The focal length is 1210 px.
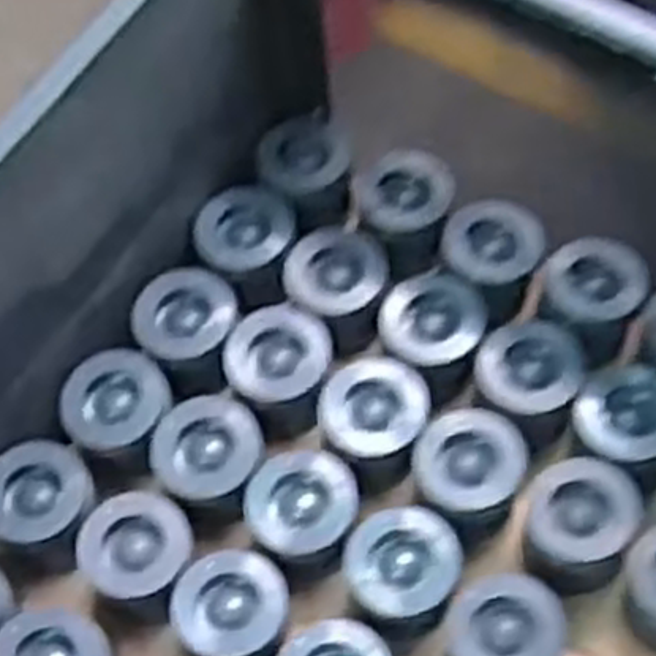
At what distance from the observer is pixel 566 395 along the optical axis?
94.6 cm

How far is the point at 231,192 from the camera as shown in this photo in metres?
1.065

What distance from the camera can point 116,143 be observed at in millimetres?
897

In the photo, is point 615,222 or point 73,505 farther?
point 615,222

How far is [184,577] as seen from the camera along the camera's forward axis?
2.972 feet

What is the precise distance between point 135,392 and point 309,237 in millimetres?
198

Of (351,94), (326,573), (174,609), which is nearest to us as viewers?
(174,609)

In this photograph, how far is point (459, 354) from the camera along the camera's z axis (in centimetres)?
98.3

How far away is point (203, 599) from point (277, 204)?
350 mm

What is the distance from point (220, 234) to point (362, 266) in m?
0.127

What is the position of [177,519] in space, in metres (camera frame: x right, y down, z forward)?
(-0.117, 0.149, 0.932)

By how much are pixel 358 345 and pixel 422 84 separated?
56.2 cm

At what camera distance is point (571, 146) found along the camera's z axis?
1.497 m

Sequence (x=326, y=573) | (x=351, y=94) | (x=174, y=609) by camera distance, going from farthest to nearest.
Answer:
(x=351, y=94) → (x=326, y=573) → (x=174, y=609)

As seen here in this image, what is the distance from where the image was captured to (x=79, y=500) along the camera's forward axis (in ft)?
3.116

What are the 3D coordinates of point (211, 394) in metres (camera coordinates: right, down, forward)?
(-0.096, 0.055, 0.987)

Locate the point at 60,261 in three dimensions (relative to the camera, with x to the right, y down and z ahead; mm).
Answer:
(-197, -48, 899)

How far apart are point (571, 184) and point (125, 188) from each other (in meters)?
0.737

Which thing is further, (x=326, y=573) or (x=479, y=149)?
(x=479, y=149)

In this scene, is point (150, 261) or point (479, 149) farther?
point (479, 149)

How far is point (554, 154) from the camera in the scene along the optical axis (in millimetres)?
1504

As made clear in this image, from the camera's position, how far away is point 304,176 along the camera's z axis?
3.571 feet

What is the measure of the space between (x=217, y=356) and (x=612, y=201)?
0.703 meters
